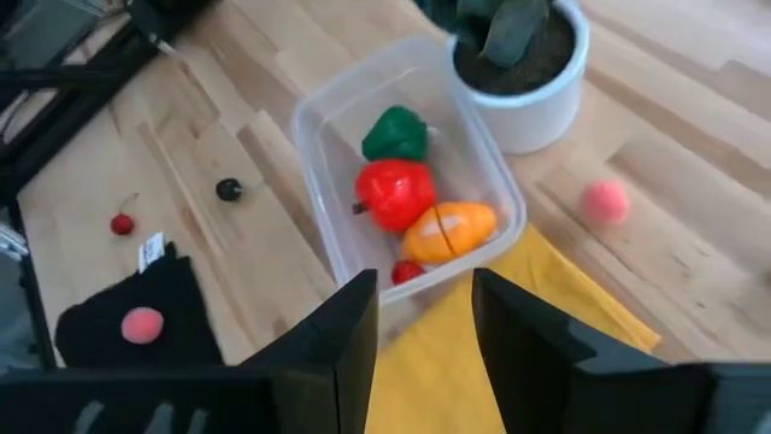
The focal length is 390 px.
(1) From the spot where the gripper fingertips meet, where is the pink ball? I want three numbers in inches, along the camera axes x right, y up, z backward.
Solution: (5.2, 1.2, -6.1)
